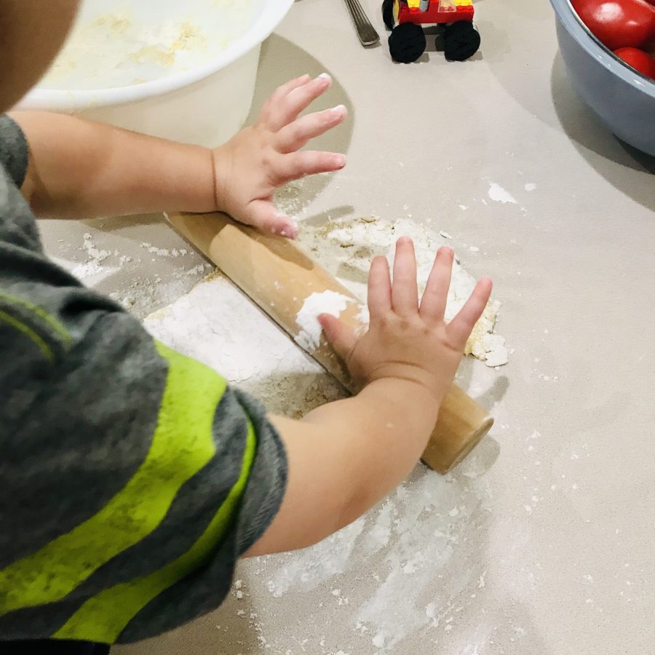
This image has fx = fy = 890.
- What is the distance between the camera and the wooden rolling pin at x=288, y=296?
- about 19.9 inches
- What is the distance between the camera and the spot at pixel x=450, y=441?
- about 18.6 inches
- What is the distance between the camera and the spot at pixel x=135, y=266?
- about 22.5 inches
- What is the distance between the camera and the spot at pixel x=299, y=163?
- about 20.4 inches
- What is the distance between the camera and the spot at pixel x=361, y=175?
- about 24.4 inches
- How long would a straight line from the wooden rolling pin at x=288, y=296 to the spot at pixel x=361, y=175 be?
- about 5.9 inches
